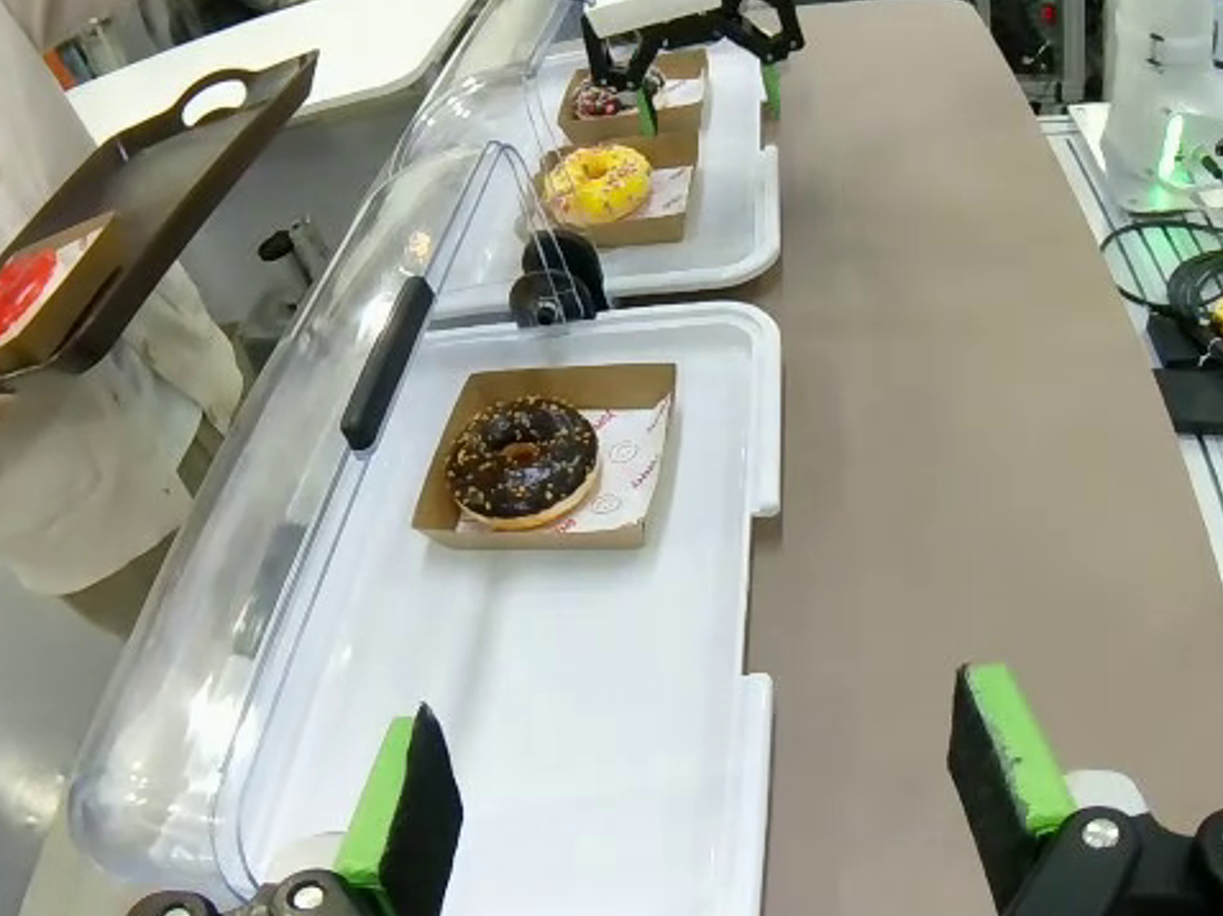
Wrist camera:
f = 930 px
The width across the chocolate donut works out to 9.1 cm.
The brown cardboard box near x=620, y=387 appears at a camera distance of 58.4 cm.
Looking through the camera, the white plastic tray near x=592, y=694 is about 45.9 cm away.
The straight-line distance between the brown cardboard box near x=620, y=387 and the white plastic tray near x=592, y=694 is 20.5 cm.
